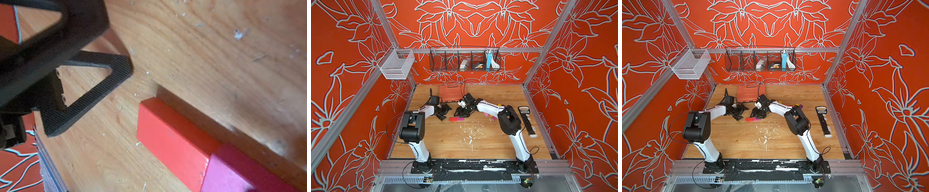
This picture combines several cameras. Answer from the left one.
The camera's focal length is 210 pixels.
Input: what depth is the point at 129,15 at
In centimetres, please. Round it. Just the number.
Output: 16
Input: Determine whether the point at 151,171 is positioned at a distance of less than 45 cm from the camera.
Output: yes
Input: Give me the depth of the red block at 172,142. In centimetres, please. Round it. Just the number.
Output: 12
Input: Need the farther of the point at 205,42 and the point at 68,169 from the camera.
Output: point at 68,169
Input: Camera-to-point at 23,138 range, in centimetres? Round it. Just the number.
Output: 17
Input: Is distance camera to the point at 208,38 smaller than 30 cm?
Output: yes
